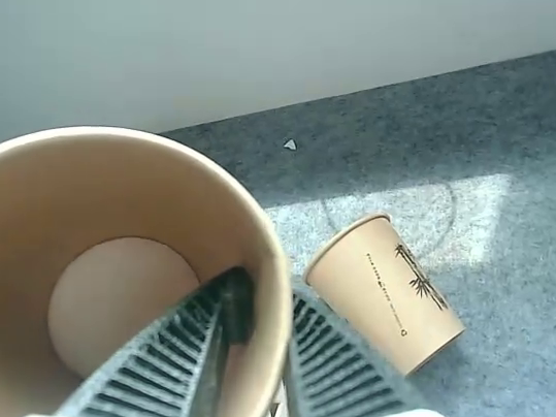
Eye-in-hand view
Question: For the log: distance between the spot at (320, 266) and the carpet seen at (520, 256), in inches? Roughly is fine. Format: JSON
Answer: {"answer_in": 6}

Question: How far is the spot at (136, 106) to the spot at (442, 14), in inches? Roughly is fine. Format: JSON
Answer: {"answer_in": 12}

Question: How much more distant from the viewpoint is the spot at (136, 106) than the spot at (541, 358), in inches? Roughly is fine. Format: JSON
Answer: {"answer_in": 7}

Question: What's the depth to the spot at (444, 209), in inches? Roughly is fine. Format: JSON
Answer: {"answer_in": 14}

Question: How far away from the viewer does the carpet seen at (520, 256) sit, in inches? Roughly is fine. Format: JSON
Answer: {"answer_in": 12}

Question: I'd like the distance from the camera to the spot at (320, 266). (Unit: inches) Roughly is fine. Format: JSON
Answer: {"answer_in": 11}

